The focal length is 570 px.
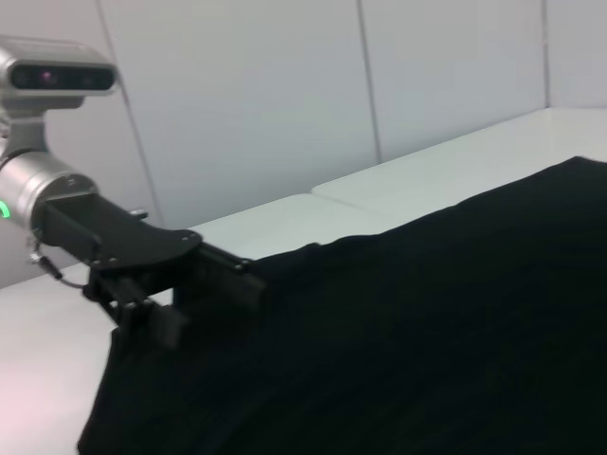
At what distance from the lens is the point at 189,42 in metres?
0.911

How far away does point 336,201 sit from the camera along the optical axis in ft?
2.885

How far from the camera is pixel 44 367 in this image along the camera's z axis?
0.538 meters

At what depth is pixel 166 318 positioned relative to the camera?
387 millimetres

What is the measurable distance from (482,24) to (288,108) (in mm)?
447

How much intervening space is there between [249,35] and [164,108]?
0.613ft

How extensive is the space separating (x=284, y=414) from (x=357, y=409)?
0.050 m

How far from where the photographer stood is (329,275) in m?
0.600

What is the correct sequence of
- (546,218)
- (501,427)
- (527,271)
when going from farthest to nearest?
(546,218) → (527,271) → (501,427)

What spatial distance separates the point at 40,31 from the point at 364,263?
0.574 metres

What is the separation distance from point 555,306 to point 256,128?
658 millimetres

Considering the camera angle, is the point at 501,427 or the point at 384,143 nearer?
the point at 501,427

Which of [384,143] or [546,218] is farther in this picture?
[384,143]

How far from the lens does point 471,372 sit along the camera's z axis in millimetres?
400

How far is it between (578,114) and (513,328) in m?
0.828

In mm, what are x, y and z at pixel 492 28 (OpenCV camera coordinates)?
(367, -403, 1166)

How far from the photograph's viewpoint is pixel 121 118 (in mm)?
893

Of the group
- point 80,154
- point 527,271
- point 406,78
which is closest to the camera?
point 527,271

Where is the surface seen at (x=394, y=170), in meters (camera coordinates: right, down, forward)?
(0.146, -0.102, 1.000)

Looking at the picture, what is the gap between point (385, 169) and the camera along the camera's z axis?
1019mm

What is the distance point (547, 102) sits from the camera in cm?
126.6

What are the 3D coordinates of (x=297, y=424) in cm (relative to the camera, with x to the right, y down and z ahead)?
(-0.8, 13.0, 38.3)

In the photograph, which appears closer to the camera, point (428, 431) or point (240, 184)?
point (428, 431)
